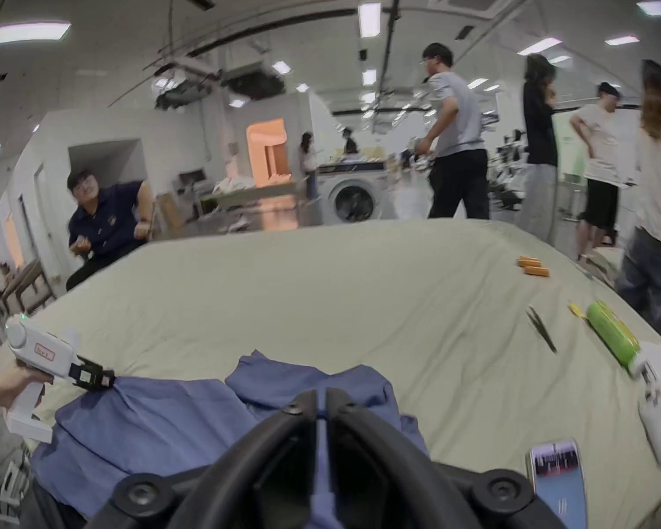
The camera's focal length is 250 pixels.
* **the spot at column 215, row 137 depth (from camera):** 584.0 cm
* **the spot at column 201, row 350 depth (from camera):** 38.8 cm
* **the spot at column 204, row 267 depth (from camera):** 77.1 cm
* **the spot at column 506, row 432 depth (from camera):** 19.4 cm
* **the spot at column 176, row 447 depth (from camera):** 21.0 cm
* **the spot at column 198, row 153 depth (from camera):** 586.7 cm
